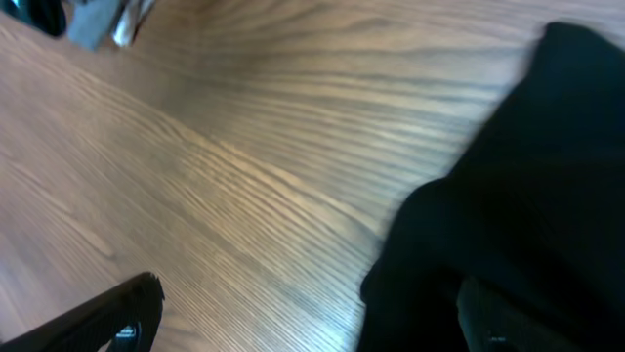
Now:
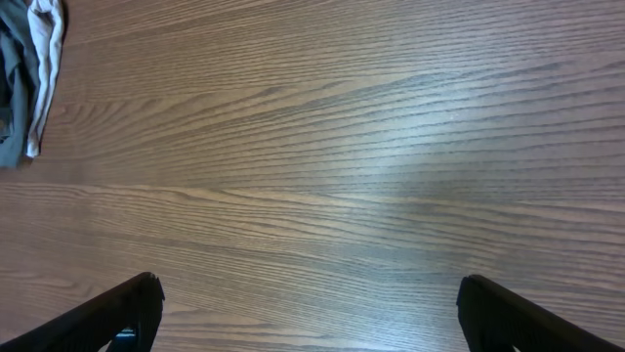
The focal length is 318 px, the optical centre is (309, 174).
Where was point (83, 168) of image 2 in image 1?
[189, 95]
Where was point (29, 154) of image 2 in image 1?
[118, 38]
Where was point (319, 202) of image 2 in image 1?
out of view
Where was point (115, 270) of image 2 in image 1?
[180, 277]
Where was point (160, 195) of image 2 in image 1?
[316, 208]
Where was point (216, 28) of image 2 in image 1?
out of view
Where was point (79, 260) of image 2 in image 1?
[131, 228]
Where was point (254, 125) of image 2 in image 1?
out of view
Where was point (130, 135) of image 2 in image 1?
[300, 73]
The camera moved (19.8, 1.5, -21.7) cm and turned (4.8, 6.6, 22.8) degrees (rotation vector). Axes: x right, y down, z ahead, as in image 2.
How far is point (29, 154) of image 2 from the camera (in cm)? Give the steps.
Match in image 1: (118, 38)
Lens distortion: small
Without the rotation = (118, 38) rotated by (-4.8, -6.6, -22.8) degrees = (34, 154)
Disparity in x = 34 - 29 = 5 px, too small to triangulate
Depth ≈ 51.0 cm
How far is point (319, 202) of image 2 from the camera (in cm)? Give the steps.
Match in image 1: out of view, so can't triangulate
Depth ≈ 35.3 cm
